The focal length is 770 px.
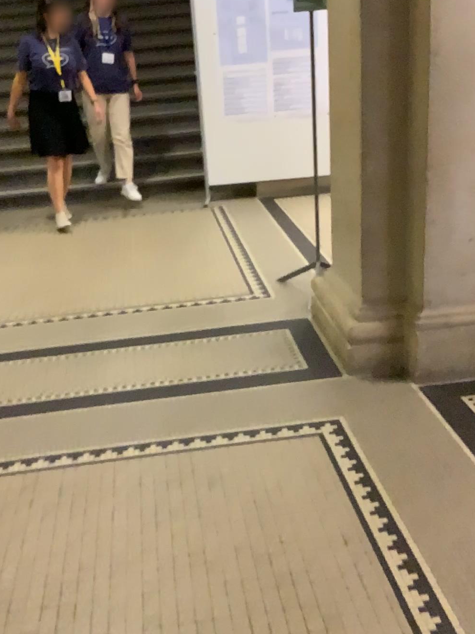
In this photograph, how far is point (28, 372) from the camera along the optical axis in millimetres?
3446

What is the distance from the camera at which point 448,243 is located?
9.71 ft

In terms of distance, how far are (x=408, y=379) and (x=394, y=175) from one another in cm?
82

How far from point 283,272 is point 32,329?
1503 mm

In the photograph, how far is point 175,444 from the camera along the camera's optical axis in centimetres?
280

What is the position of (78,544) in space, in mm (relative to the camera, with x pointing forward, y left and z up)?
(2251, 465, -666)

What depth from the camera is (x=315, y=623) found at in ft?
6.26

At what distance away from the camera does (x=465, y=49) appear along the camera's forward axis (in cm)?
271

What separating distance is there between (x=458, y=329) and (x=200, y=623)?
1663mm

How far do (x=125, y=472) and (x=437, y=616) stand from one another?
44.7 inches

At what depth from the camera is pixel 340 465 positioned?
2571 millimetres

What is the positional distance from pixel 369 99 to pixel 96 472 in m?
1.72

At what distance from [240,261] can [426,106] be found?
216cm

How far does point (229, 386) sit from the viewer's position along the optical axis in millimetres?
3221

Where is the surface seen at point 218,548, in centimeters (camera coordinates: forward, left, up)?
(220, 5, -66)

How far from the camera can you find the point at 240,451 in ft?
8.89

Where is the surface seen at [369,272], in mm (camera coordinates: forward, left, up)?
(3183, -540, 184)

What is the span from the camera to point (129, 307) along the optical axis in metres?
4.15
